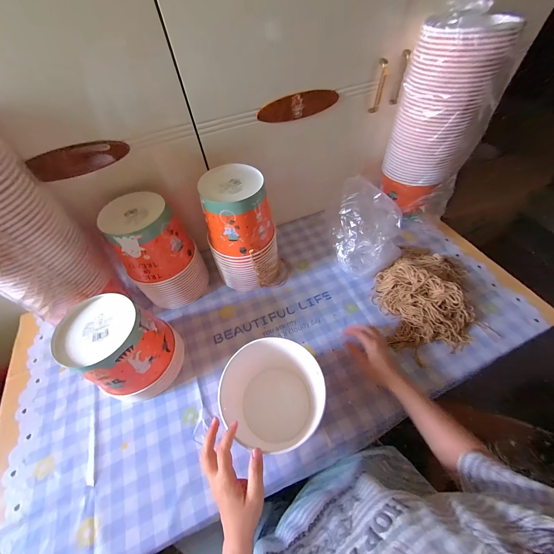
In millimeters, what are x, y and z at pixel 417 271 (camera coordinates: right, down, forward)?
(323, -12, 561)

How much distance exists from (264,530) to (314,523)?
0.649ft

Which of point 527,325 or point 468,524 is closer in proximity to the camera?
point 468,524

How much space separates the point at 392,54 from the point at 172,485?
994 mm

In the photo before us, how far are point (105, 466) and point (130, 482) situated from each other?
0.186 ft

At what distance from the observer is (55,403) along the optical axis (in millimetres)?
506

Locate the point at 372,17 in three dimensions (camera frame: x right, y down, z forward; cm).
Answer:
(22.3, -60.4, 56.7)

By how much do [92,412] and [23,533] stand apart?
0.174 m

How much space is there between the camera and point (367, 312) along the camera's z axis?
0.593m

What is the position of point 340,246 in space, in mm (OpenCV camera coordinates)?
(152, -73, 579)

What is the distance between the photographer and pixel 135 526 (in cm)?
39.0

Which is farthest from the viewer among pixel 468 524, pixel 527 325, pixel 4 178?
pixel 527 325

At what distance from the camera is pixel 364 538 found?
0.840ft

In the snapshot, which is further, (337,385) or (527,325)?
(527,325)

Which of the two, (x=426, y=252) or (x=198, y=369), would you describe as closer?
(x=198, y=369)

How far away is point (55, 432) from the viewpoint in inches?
18.70

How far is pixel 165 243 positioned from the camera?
0.500 metres

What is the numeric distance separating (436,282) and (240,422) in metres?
0.509

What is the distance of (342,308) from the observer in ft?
1.975

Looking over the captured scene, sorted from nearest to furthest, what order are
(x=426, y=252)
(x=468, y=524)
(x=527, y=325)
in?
(x=468, y=524) < (x=527, y=325) < (x=426, y=252)

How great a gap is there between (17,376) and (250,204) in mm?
649

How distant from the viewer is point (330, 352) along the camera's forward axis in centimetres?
54.2

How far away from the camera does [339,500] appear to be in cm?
36.5
